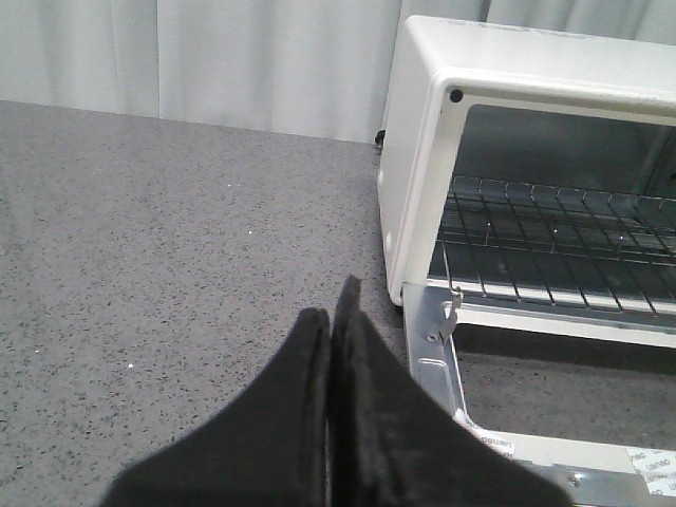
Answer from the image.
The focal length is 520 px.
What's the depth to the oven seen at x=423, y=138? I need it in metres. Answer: 0.333
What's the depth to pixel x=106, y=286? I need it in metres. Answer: 0.417
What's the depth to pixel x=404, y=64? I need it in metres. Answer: 0.453
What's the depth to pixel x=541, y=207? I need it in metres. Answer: 0.550
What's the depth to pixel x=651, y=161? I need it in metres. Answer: 0.528
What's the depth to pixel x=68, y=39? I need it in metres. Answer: 0.681
